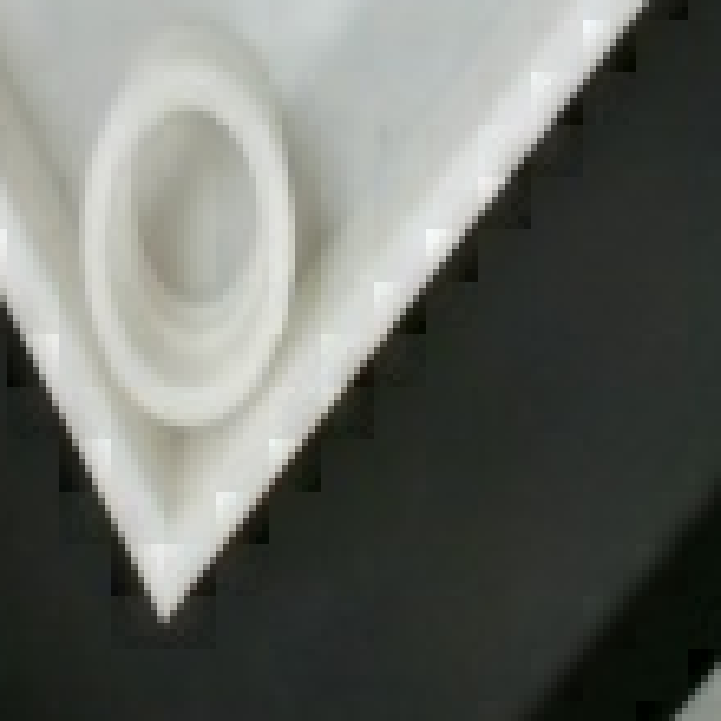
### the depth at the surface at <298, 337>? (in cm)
16.6 cm

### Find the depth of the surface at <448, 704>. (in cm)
20.5 cm

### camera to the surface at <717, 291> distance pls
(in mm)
198 mm

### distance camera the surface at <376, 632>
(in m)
0.200 m

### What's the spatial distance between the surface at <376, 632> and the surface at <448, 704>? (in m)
0.017 m

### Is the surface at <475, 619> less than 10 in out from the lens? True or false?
True

